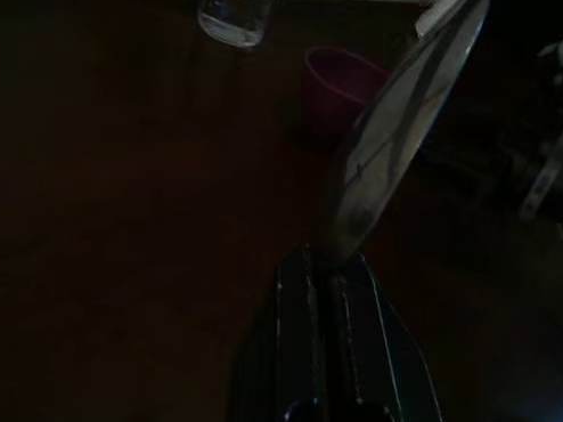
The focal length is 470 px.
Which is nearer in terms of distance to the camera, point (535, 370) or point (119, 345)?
point (119, 345)

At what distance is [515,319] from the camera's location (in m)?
0.341

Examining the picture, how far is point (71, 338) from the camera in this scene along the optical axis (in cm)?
22.0

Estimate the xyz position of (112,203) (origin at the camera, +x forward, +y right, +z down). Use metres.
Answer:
(0.286, -0.105, -0.005)

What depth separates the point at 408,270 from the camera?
1.103 feet

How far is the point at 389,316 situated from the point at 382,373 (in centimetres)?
1.1

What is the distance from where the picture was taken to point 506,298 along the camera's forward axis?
0.354m

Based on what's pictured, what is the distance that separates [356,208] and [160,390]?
0.579ft

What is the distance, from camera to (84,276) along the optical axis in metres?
0.245

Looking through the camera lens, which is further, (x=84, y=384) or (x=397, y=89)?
(x=84, y=384)

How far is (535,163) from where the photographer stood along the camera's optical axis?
1.051 ft

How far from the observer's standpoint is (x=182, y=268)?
0.882ft

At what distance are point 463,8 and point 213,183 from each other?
263 mm

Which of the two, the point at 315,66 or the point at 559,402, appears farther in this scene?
the point at 315,66

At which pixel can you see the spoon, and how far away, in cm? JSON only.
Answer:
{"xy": [410, 106], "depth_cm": 7.6}

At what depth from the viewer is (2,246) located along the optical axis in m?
0.241

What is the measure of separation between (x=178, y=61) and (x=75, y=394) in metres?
0.318

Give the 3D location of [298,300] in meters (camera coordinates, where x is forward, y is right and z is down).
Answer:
(0.078, 0.003, 0.015)
